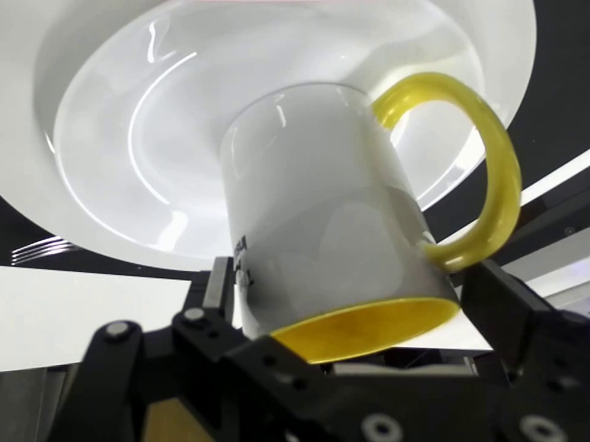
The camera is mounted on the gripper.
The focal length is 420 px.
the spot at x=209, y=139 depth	195 millimeters
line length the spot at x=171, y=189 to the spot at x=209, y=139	41 millimeters
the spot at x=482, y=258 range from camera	150 millimeters
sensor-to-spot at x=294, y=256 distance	147 millimeters
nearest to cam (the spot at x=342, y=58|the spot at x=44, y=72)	the spot at x=44, y=72
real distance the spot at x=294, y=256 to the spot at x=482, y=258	65 millimeters
